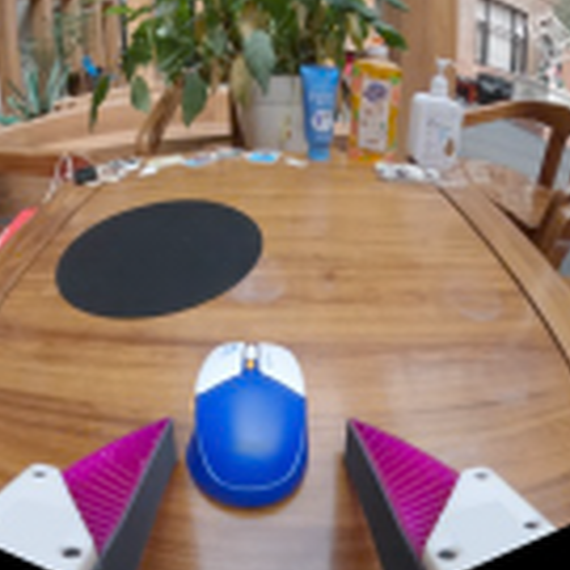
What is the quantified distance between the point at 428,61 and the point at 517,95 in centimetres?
500.5

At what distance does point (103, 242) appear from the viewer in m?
0.364

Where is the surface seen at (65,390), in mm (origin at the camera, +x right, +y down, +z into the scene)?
(-149, 72, 213)

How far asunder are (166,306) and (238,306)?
0.058 m

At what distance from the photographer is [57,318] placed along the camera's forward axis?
0.881 ft

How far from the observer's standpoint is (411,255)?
14.03 inches

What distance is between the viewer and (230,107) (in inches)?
48.13

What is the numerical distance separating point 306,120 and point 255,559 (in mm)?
578

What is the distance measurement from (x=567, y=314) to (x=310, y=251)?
27.6 cm

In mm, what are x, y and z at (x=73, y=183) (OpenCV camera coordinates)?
(-340, -168, 515)

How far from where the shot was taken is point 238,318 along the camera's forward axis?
0.278 m

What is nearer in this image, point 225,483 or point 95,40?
point 225,483

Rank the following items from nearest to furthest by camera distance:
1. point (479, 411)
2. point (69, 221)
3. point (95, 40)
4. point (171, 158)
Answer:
point (479, 411) < point (69, 221) < point (171, 158) < point (95, 40)

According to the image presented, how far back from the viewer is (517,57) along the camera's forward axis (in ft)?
17.585

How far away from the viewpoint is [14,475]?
0.155 metres

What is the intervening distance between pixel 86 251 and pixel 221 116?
156.8 centimetres

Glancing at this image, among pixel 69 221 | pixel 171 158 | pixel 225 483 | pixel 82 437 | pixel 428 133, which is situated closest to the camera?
pixel 225 483

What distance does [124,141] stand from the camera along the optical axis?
151.6cm

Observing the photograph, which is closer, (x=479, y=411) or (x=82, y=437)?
(x=82, y=437)

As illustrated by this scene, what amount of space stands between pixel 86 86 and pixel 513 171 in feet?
20.926

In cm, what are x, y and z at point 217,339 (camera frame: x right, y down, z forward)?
(-4.8, 3.9, 26.0)

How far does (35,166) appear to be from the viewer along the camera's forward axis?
704mm
